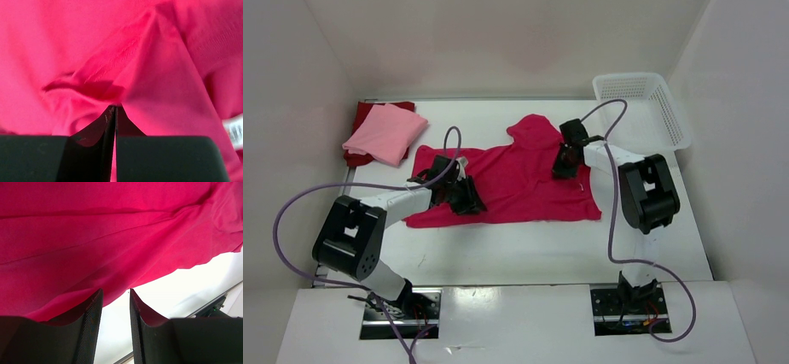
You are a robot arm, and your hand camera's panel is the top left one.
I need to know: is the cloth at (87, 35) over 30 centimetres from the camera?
no

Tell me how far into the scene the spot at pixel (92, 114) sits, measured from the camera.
17.6 centimetres

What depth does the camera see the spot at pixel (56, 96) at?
18.3 centimetres

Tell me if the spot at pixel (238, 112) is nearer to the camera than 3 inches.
no

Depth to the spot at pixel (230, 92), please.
12.2 centimetres

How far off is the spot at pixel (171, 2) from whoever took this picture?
10.7 centimetres

